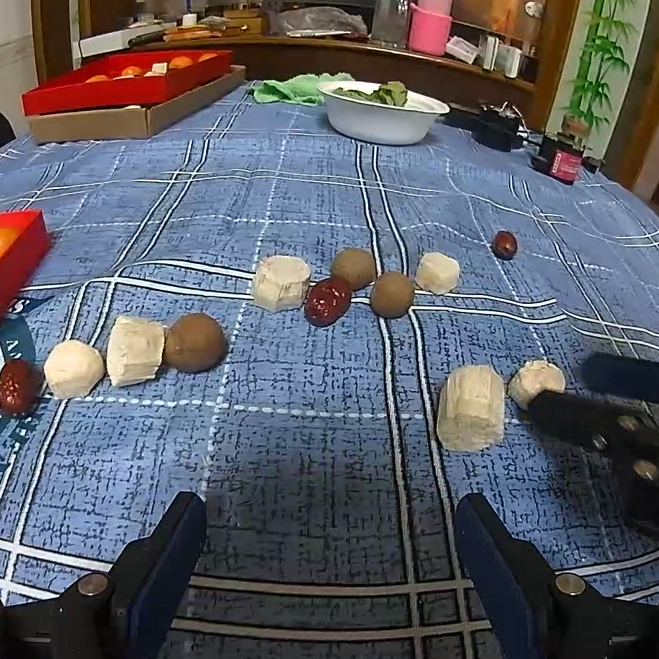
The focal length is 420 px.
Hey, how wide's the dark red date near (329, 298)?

About 20 millimetres

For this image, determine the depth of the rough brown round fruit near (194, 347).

About 161 millimetres

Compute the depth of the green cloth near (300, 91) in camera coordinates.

About 489 millimetres

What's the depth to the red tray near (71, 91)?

About 347 millimetres

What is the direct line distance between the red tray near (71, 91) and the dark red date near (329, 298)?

About 489 millimetres

